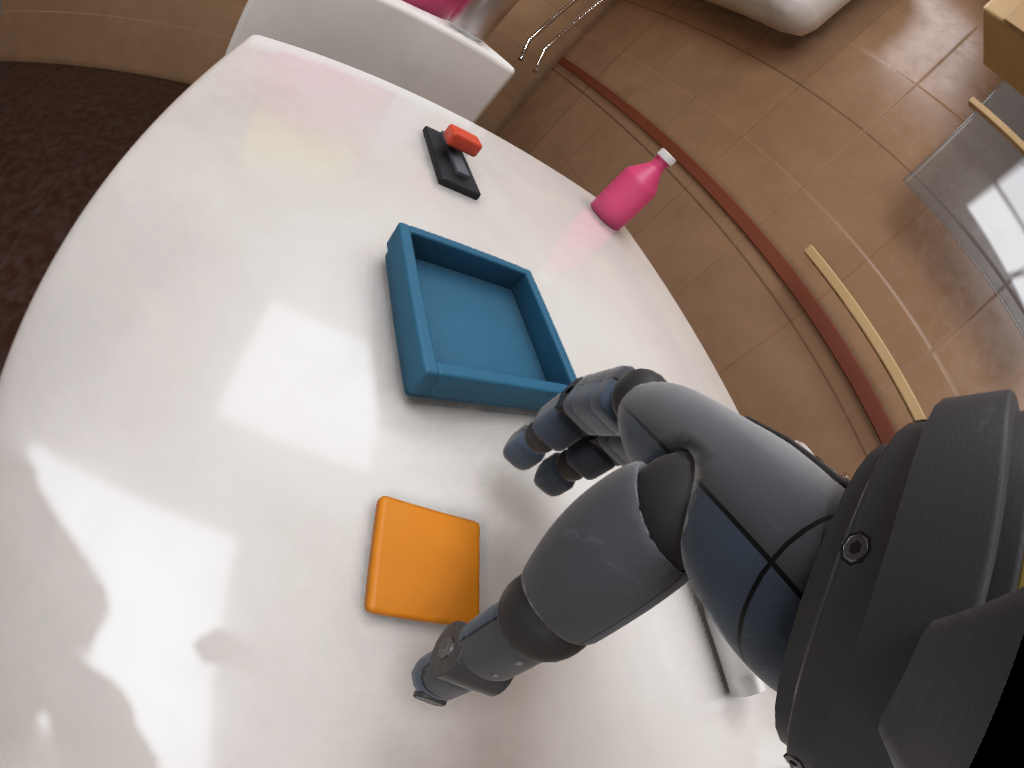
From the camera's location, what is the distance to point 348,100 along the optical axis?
37.1 cm

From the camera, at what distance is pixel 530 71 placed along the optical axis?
1.86m

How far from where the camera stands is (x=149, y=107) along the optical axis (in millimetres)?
1006

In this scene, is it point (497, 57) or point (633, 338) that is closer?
point (633, 338)

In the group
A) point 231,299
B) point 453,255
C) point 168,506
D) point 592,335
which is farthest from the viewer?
point 592,335

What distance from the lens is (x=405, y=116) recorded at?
437mm

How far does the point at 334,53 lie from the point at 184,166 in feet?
2.47

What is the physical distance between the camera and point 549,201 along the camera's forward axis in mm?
566

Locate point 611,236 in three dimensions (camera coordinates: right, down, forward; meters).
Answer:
(0.175, -0.259, 0.677)

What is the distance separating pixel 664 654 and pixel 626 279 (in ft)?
1.62

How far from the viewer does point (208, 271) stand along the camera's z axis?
0.537ft

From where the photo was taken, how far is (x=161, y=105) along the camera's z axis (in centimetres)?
105.8

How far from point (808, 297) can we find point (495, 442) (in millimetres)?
1083

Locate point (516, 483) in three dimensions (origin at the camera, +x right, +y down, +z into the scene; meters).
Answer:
(0.002, 0.055, 0.221)

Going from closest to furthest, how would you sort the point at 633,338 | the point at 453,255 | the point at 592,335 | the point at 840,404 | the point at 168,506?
1. the point at 168,506
2. the point at 453,255
3. the point at 592,335
4. the point at 633,338
5. the point at 840,404

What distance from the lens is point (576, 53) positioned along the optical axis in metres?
1.72

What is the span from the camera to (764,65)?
0.96 meters

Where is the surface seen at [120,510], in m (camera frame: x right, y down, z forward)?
(-0.135, 0.044, 0.092)

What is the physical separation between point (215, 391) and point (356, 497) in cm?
7.6

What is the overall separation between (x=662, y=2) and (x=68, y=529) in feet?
7.96

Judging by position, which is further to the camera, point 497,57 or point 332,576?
point 497,57

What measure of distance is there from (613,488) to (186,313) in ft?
0.62

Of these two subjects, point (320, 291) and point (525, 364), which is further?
point (525, 364)
